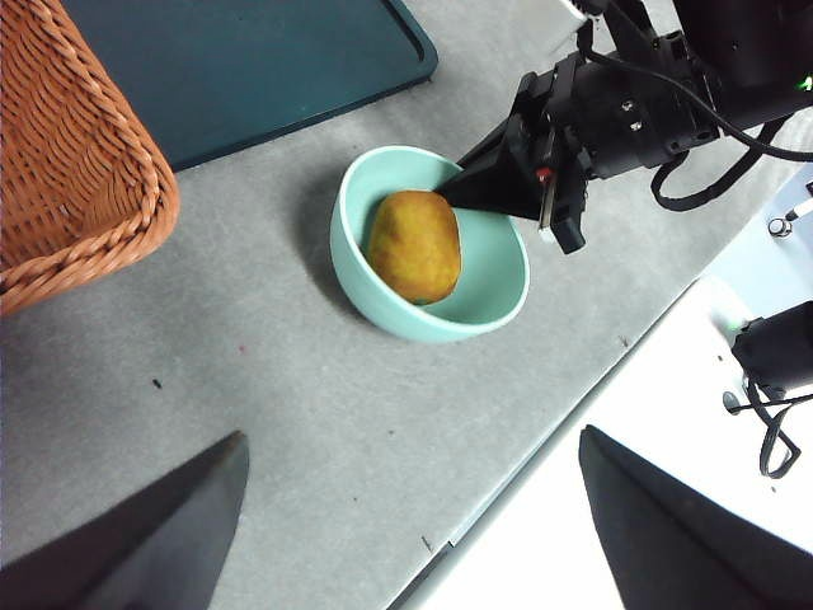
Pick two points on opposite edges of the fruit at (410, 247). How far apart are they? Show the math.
True size ≈ 5.3 cm
Opposite edges: (367, 247), (460, 247)
Size in pixels = 460 - 367 = 93 px
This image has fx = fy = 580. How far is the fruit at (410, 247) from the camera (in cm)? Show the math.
Depth = focal length × true size / size in pixels = 580 × 5.3 / 93 = 33.1 cm
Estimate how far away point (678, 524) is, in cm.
8.3
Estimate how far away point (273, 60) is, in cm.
37.8
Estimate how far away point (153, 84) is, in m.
0.330
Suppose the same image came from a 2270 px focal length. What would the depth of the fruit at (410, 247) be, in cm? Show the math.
Depth = focal length × true size / size in pixels = 2270 × 5.3 / 93 = 129.4 cm
